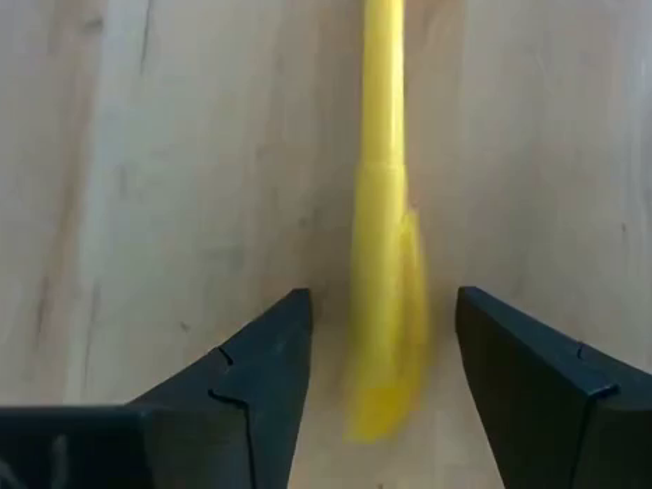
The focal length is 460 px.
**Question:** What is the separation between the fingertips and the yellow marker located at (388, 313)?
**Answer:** 0.7 centimeters

